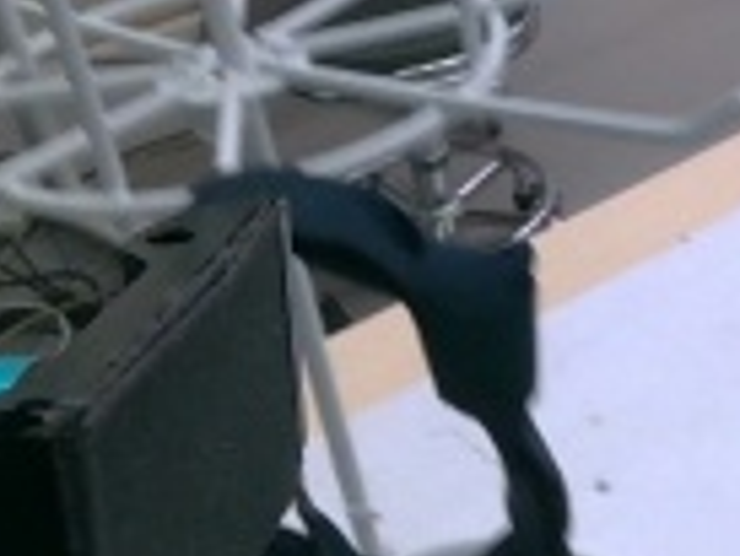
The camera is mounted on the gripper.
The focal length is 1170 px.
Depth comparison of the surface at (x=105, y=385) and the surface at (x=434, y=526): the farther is the surface at (x=434, y=526).
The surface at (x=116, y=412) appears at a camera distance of 7.2 cm.
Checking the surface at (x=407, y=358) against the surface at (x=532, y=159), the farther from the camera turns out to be the surface at (x=532, y=159).
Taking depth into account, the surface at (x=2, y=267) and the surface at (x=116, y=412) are 187.3 cm apart.
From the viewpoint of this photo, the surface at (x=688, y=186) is 55.5 cm away.
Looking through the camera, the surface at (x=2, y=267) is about 187.3 cm away.
